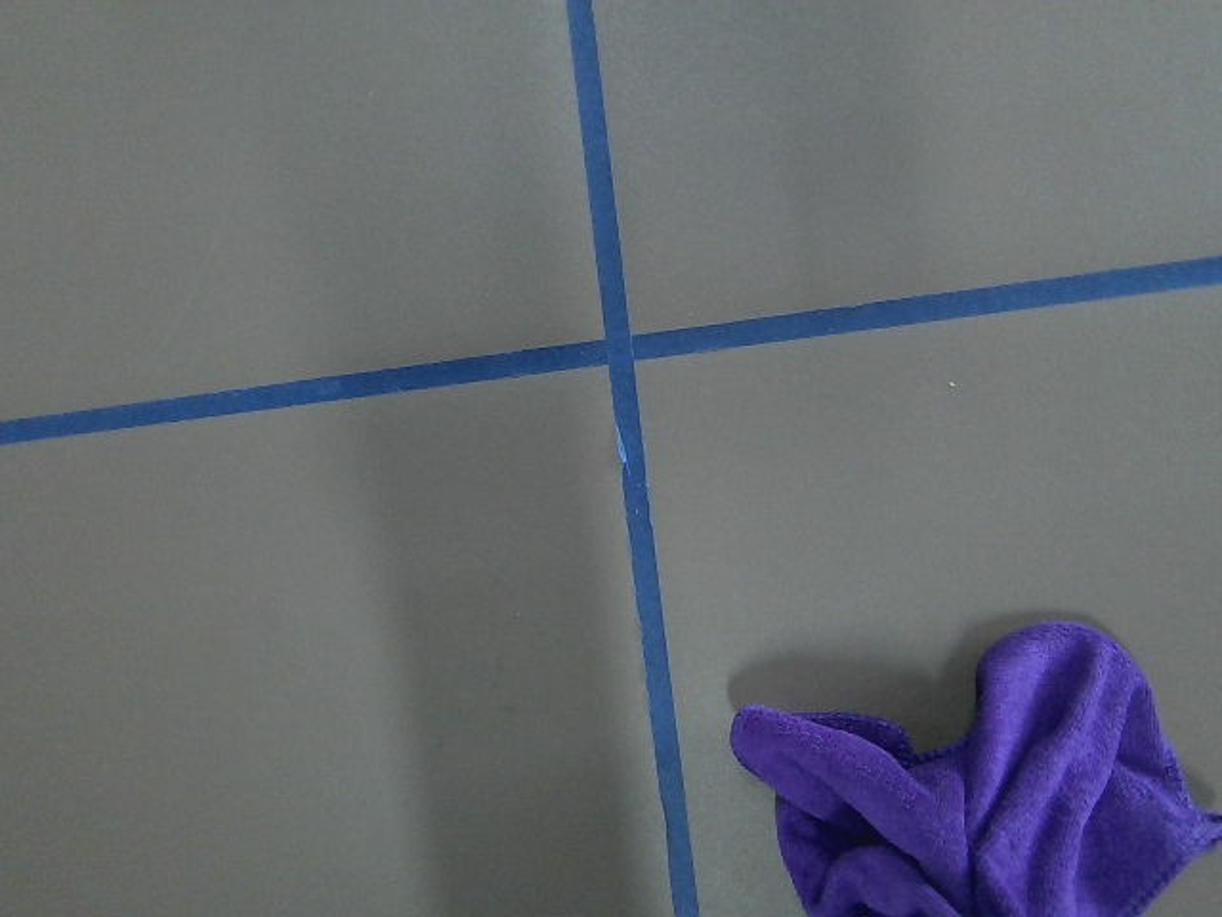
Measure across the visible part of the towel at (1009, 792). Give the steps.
True size ~ 14.9 cm
Edges: (783, 856), (1169, 747)
Size in the image = sqrt((1169 - 783)**2 + (856 - 747)**2) = 401 px
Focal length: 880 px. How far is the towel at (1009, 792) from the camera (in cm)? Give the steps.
Distance from the camera = focal length * true size / size in the image = 880 * 14.9 / 401 = 32.7 cm
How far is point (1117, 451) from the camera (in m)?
0.33
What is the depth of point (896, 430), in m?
0.34
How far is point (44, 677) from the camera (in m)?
0.39
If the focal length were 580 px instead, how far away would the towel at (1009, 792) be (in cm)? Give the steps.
Distance from the camera = focal length * true size / size in the image = 580 * 14.9 / 401 = 21.6 cm
